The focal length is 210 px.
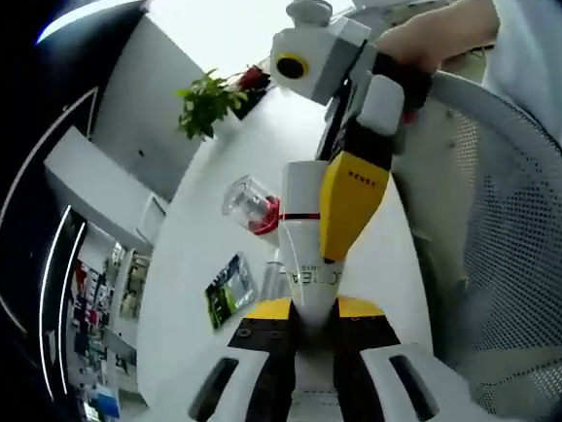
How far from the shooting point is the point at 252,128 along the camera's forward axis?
0.818 metres

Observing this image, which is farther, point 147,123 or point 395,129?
point 147,123

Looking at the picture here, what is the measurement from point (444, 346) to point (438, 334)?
1.8cm

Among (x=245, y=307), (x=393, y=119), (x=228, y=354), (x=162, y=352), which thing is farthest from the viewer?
(x=162, y=352)

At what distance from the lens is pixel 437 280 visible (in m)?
0.172

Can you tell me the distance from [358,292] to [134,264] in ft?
12.274

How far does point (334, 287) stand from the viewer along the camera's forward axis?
0.096m

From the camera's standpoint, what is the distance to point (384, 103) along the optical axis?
81mm

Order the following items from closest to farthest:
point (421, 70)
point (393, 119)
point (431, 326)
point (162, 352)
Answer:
point (393, 119) < point (421, 70) < point (431, 326) < point (162, 352)

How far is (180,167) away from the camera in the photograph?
2.636m

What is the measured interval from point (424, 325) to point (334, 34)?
0.895ft

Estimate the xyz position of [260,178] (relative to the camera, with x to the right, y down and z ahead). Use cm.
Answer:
(-5.5, -8.4, 53.1)

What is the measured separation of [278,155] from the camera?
20.93 inches

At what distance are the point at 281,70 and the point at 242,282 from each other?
35.1 cm

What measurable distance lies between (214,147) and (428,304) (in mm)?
1182

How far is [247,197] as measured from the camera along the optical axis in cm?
18.9

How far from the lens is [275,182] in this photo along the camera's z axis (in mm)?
472

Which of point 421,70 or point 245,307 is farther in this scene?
point 245,307

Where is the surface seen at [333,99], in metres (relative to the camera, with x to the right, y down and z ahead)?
(0.044, -0.098, 0.158)

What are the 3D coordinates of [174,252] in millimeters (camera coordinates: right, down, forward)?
(-421, 159, 719)

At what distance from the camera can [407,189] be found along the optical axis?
249mm

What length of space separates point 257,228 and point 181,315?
1.532 feet
